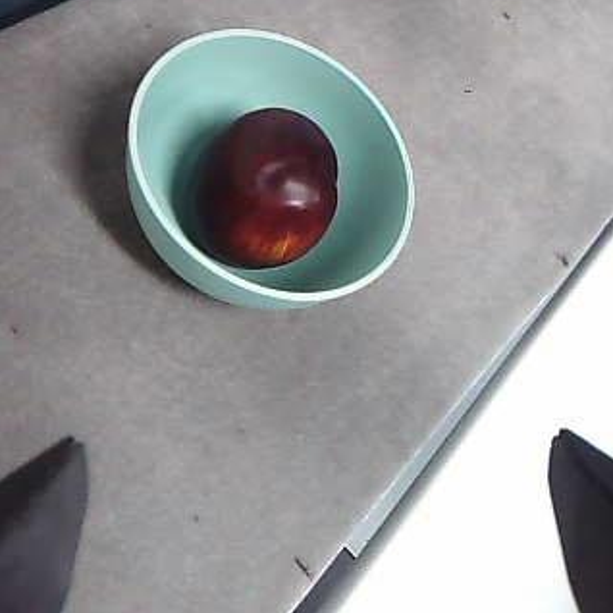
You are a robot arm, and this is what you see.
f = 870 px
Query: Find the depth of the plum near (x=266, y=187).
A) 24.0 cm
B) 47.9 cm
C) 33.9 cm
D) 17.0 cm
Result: C
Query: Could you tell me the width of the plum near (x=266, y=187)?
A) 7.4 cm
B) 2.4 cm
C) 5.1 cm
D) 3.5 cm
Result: C
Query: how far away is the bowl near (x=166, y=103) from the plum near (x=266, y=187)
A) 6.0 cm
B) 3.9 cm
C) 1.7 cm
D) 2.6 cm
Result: A
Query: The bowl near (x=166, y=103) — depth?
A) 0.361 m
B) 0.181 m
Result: A
